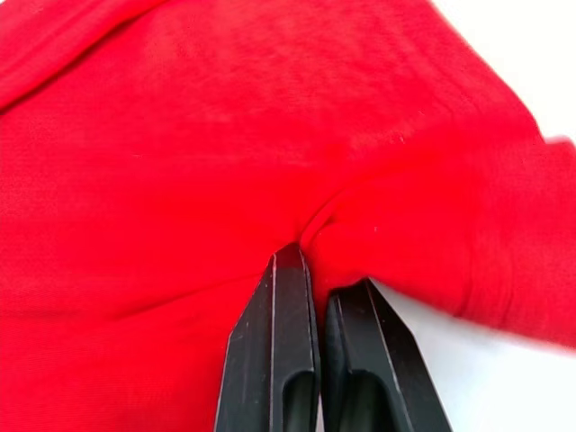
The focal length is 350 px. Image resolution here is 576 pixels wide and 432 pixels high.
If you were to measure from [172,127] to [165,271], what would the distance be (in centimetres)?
5.1

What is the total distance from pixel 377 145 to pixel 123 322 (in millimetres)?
85

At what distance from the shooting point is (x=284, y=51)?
11.9 cm

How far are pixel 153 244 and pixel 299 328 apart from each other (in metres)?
0.060

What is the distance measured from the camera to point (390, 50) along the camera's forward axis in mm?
108

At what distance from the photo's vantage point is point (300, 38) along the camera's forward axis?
0.119m

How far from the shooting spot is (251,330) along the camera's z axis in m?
0.064

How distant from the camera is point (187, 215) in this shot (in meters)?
0.104

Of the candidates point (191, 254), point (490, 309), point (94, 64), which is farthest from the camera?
point (94, 64)

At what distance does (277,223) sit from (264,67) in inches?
2.28

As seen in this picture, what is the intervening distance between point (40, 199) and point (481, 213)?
13.7 cm

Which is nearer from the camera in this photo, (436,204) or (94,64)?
(436,204)

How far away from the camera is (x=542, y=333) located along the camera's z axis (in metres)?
0.068

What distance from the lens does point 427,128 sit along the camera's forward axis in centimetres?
9.2

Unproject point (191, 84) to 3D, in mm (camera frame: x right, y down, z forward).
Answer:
(-35, -46, 126)

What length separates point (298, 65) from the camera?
11.7cm

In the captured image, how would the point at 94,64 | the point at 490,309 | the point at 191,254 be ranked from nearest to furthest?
the point at 490,309, the point at 191,254, the point at 94,64

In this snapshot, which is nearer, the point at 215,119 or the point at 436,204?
the point at 436,204

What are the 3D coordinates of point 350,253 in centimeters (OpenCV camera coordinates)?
(1.3, 0.9, 7.5)

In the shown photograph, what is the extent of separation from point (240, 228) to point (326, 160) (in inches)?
1.18

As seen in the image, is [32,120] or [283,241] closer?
[283,241]

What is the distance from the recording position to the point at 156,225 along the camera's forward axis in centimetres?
10.6

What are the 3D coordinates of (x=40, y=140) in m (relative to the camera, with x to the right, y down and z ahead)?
(-0.095, -0.027, 0.133)
